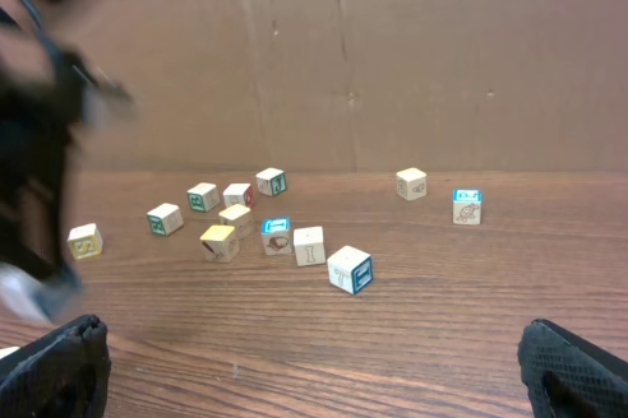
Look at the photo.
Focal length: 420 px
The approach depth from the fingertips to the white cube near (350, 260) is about 0.25 m.
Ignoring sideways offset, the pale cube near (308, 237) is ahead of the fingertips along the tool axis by 0.30 m.
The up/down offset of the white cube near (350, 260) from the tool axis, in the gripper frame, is 0.15 m down.
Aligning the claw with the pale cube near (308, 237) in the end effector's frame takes 0.02 m to the left and 0.16 m down.
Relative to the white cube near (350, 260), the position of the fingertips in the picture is lower.
